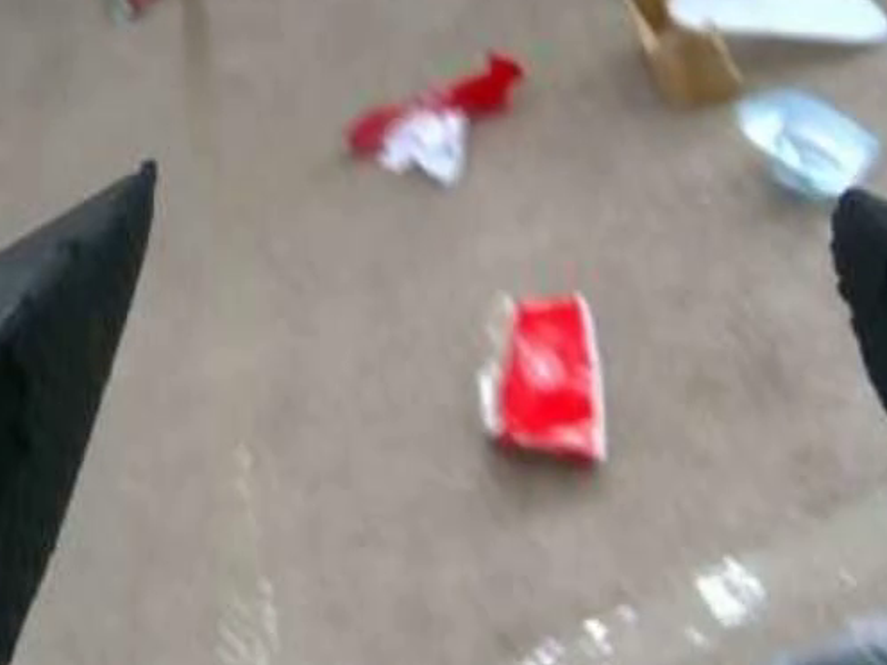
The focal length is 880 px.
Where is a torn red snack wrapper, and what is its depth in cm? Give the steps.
Position in the image: (544, 394)
Opposite edges: (479, 384), (601, 378)
Size in the image = sqrt((601 - 479)^2 + (384 - 378)^2) = 122 px
True size: about 10.4 cm
Distance = focal length * true size / size in the image = 880 * 10.4 / 122 = 75.0 cm
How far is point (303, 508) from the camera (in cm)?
73.9
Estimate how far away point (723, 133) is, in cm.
97.0
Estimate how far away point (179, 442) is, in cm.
81.9
